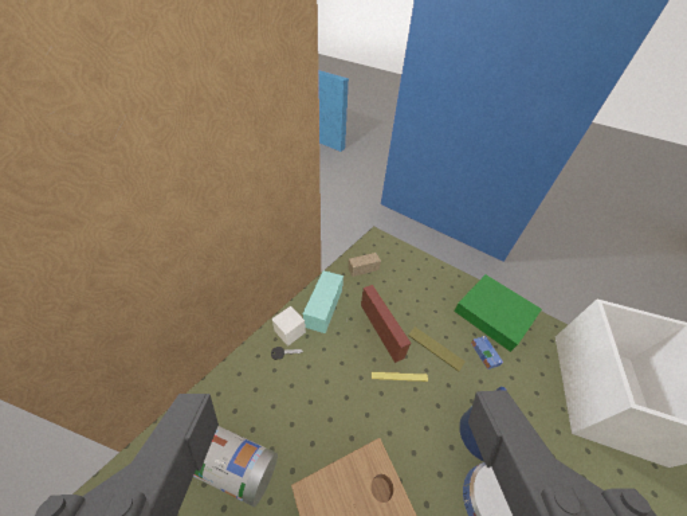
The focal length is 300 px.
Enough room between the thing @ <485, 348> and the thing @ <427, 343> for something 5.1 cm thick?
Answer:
no
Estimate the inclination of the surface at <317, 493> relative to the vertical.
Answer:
roughly 90°
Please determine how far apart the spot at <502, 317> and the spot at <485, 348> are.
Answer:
roughly 7.5 cm
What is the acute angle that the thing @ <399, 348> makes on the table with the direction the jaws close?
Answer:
roughly 66°
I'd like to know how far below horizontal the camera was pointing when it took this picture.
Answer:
roughly 46°
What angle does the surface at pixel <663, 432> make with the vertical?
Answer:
roughly 0°
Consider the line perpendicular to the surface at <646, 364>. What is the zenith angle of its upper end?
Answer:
roughly 90°
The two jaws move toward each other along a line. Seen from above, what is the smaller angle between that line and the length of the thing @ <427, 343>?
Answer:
roughly 41°
